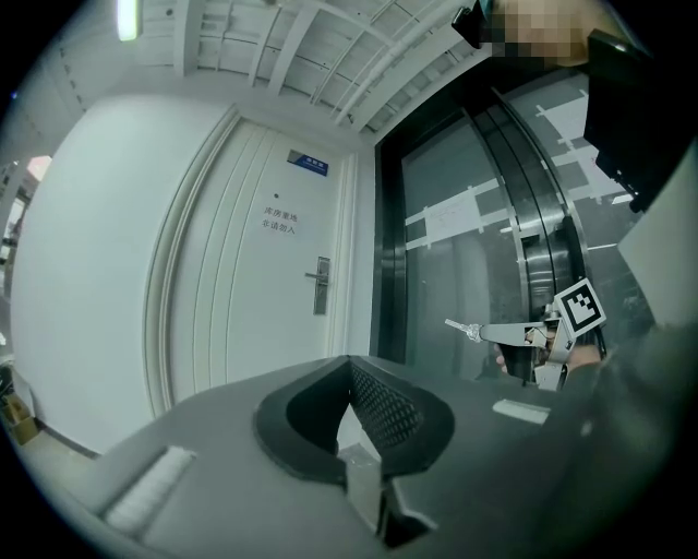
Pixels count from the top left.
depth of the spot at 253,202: 0.76 m.
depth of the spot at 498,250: 0.58 m.
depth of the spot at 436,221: 0.87 m.
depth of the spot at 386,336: 0.96 m.
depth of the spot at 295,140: 0.92 m.
